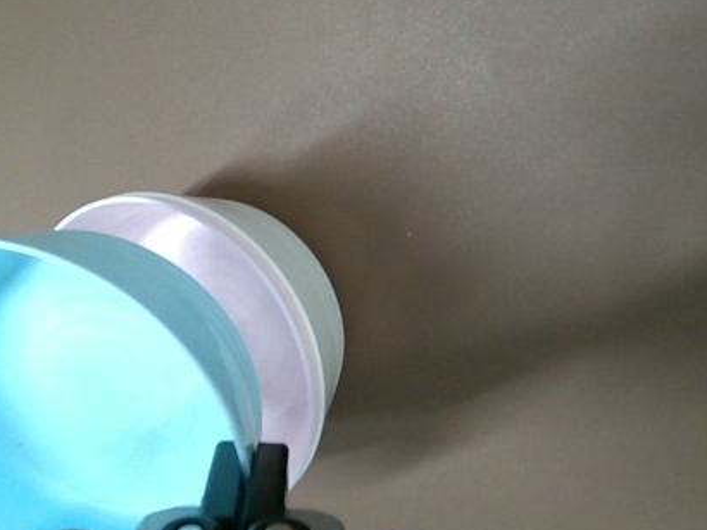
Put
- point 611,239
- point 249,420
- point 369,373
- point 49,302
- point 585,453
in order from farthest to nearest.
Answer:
point 369,373, point 585,453, point 611,239, point 49,302, point 249,420

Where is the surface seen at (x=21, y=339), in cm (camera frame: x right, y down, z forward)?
(-9.6, 2.1, 18.5)

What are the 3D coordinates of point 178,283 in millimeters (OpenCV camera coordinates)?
(-42, 5, 159)

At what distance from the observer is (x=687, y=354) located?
0.211 metres

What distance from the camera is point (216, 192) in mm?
261

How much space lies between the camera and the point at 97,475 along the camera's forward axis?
0.641ft

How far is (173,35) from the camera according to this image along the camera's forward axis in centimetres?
25.1

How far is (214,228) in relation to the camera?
0.221 m

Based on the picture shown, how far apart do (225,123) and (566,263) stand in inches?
5.23

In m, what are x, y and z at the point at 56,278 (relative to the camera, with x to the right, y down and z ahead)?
(-0.082, 0.004, 0.179)

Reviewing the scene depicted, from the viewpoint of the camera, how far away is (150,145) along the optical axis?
26.8cm

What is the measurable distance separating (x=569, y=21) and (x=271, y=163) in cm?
11.2

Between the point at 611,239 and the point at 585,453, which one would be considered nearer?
the point at 611,239

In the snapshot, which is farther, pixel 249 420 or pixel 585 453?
pixel 585 453

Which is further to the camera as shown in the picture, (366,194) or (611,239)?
(366,194)

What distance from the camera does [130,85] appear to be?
26.4 centimetres

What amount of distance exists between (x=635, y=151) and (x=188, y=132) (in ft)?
0.525

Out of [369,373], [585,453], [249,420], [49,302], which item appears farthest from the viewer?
[369,373]

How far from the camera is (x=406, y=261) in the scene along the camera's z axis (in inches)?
9.38

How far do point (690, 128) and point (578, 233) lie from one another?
0.141ft

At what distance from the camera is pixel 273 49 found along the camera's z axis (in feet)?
0.775

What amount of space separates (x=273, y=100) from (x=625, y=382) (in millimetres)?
152

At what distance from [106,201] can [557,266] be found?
0.154 meters
